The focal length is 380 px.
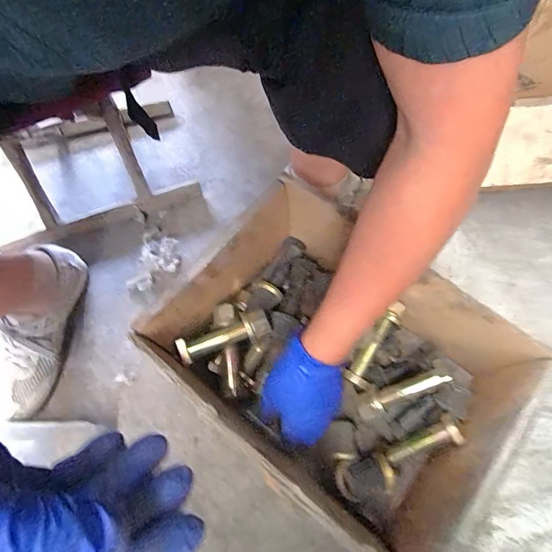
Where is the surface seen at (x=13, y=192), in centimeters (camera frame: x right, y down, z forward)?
(-46.9, -15.0, 67.9)

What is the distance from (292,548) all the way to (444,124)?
1.707ft

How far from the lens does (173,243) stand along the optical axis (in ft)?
2.074

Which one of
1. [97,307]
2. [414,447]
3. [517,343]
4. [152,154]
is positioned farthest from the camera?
[152,154]

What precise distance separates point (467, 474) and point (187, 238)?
0.507 meters

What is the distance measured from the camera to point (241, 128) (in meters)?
0.725

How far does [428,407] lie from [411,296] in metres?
0.150

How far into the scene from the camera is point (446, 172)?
239 millimetres

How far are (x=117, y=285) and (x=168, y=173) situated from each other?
222 mm

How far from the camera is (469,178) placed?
24.4 centimetres

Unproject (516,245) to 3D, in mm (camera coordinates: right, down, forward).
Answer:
(397, -50, 628)

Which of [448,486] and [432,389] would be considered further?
[432,389]

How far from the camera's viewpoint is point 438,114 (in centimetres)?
21.3

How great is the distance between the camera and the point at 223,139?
28.47 inches

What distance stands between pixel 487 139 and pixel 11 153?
652 millimetres

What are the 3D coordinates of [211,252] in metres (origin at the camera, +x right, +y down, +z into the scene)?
(-0.075, -0.028, 0.445)

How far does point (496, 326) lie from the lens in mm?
410

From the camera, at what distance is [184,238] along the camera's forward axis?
2.113 feet

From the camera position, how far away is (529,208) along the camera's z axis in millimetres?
663

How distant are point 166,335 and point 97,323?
0.201m

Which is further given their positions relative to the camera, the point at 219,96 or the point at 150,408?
the point at 219,96

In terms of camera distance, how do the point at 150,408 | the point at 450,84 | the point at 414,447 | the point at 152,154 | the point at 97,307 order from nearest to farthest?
the point at 450,84 → the point at 414,447 → the point at 150,408 → the point at 97,307 → the point at 152,154

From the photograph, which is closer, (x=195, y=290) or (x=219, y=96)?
(x=195, y=290)
